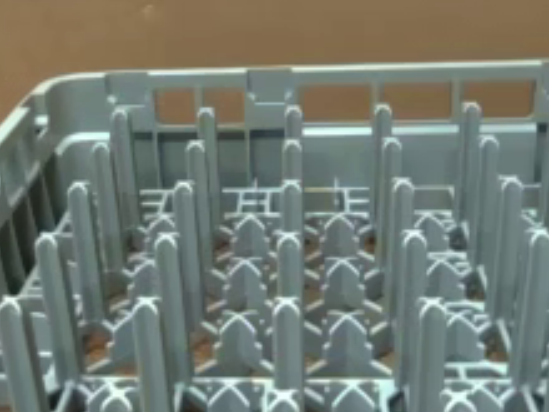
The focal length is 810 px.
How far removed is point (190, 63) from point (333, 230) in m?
0.186

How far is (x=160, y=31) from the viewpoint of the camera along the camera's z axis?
1.937 ft

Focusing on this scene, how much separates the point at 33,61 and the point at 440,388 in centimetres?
42.6

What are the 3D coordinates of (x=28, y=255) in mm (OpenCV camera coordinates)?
(-143, 29, 463)

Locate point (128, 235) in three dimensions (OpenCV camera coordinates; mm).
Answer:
(-94, 19, 513)

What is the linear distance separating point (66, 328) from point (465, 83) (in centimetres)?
30.0

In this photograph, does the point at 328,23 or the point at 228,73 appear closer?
the point at 228,73

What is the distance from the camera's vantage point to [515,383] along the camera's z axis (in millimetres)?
377

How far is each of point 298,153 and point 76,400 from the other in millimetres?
231

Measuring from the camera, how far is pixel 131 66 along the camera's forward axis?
60.3 centimetres

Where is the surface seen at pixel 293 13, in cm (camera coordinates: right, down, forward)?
(1.3, -13.8, 57.9)

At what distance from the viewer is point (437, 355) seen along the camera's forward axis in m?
0.303

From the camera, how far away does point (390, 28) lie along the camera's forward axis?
58.0 cm

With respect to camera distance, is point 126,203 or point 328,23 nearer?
point 126,203

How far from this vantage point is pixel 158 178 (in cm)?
54.8

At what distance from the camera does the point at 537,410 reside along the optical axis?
36.3 centimetres

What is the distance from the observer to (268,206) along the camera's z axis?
53.8 centimetres

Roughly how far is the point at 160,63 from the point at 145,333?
0.332 m

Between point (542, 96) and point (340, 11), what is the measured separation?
150 mm

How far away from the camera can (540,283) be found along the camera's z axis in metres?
0.364
